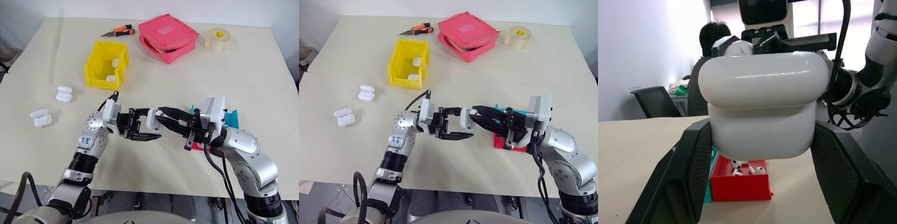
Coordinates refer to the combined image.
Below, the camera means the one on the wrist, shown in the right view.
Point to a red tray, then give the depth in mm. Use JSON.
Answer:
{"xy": [739, 187], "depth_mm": 234}

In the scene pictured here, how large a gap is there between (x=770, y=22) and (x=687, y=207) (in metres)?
0.170

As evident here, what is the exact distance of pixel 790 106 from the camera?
0.261 feet

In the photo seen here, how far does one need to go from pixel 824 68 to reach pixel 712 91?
4.8cm

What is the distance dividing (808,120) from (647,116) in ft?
3.288

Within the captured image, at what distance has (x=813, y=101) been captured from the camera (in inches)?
3.13

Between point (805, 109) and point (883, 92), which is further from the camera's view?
point (883, 92)

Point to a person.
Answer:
[708, 44]

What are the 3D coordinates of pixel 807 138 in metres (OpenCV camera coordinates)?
(0.028, 0.012, 0.085)

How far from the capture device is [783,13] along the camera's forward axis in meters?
0.169

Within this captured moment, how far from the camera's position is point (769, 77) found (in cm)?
7.4

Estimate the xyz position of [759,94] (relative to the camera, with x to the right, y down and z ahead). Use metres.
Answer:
(0.005, -0.007, 0.075)

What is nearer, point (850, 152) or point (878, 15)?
point (850, 152)

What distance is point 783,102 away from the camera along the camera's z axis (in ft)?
0.253

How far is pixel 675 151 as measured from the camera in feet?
0.221

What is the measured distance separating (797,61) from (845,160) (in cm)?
4.2

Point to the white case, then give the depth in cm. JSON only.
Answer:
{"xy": [762, 112], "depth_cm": 8.4}

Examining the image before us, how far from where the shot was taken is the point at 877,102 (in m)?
0.281

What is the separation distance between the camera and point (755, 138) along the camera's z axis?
0.281ft

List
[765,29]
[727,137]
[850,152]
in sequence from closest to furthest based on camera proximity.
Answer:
[850,152]
[727,137]
[765,29]
